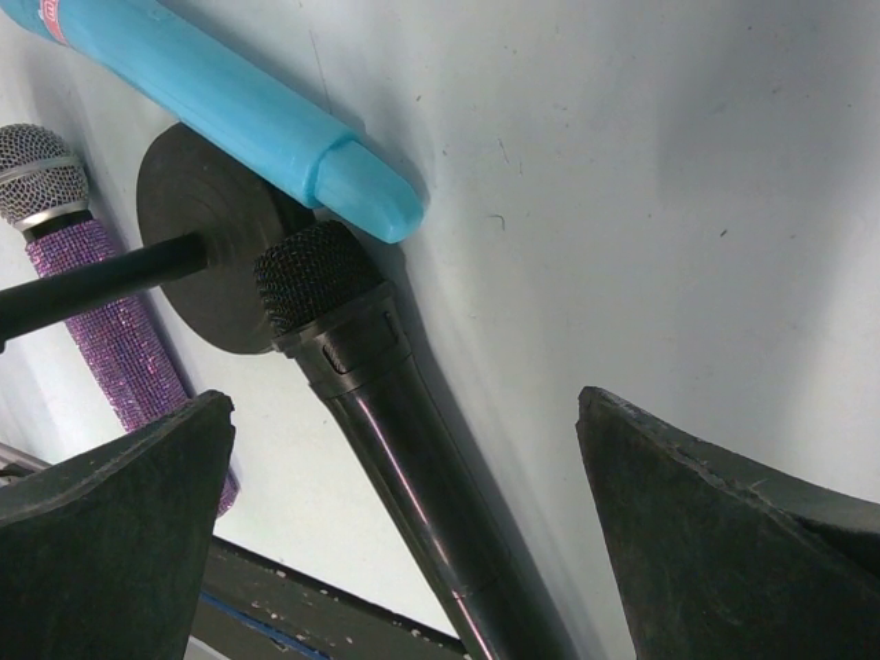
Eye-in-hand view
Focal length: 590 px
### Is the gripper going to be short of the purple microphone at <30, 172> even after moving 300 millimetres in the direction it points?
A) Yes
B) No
B) No

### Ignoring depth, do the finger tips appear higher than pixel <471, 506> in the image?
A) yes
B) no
A) yes

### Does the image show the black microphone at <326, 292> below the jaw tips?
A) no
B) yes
A) no

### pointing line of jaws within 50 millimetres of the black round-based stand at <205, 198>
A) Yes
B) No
B) No

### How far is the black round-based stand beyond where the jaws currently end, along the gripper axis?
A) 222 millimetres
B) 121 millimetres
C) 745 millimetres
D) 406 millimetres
B) 121 millimetres

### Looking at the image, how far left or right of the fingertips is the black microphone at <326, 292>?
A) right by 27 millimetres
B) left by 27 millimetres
B) left by 27 millimetres

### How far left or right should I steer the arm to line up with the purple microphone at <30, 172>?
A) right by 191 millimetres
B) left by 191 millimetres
B) left by 191 millimetres

